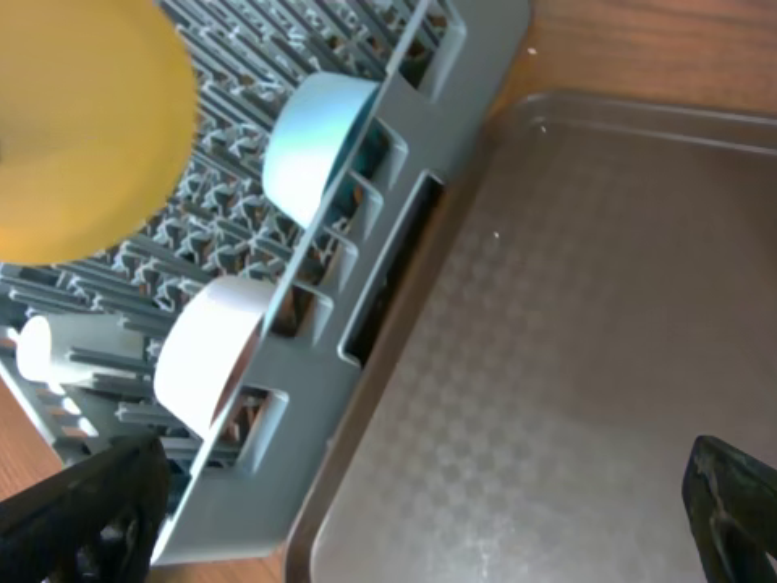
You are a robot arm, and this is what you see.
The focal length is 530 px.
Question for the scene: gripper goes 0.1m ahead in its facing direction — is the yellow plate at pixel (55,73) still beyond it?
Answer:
yes
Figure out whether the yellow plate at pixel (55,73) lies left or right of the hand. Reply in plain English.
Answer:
The yellow plate at pixel (55,73) is positioned to the gripper's left.
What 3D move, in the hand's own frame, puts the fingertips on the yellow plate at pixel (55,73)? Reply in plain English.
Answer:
The TCP reaches the yellow plate at pixel (55,73) after a tool-frame translation of 0.177m left, 0.062m up and 0.199m forward.
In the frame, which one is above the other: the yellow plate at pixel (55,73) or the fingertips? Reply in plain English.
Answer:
The yellow plate at pixel (55,73) appears above the fingertips in the frame.
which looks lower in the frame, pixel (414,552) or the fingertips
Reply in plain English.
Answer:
Pixel (414,552) is lower in the frame.
